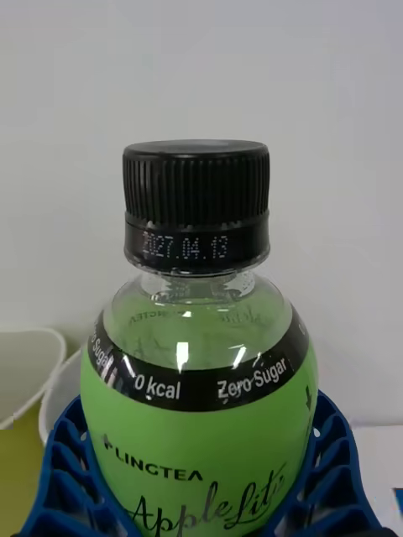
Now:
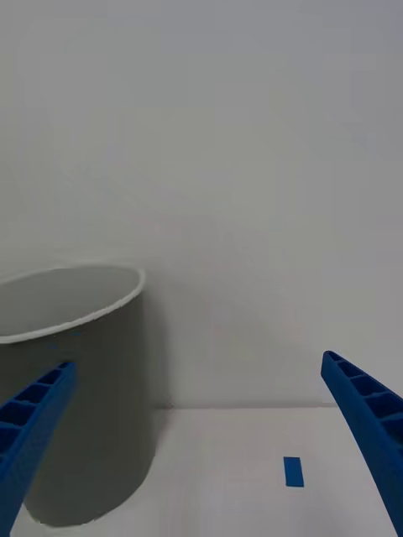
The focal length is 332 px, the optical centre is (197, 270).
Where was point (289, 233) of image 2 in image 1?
[390, 268]
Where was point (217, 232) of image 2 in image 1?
[308, 273]
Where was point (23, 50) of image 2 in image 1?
[69, 97]
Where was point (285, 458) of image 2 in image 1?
[395, 489]
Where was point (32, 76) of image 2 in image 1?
[82, 126]
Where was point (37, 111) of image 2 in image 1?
[92, 163]
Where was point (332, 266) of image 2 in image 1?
out of view
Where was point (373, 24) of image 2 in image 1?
out of view
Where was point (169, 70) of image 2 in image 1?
[245, 101]
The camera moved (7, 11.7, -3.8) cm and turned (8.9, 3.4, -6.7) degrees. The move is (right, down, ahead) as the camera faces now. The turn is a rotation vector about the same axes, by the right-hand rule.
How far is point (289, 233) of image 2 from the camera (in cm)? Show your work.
Match in image 1: (390, 268)
Lens distortion: small
With the camera's turn undone = (390, 268) rotated by (-8.9, -3.4, 6.7) degrees = (363, 340)
Parallax in y = 340 - 233 = 107 px
Pixels from centre = 340 - 270 = 70 px
Depth = (focal length * move down - pixels from centre * move ahead) / parallax = (332 * 11.7 - 70 * (-3.8)) / 107 = (3884.4 - (-266)) / 107 = 4150.4 / 107 = 38.8 cm
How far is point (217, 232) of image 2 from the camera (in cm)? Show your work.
Match in image 1: (308, 273)
Lens distortion: small
With the camera's turn undone = (308, 273) rotated by (-8.9, -3.4, 6.7) degrees = (284, 336)
Parallax in y = 336 - 232 = 104 px
Pixels from centre = 336 - 270 = 66 px
Depth = (focal length * move down - pixels from centre * move ahead) / parallax = (332 * 11.7 - 66 * (-3.8)) / 104 = (3884.4 - (-250.8)) / 104 = 4135.2 / 104 = 39.8 cm
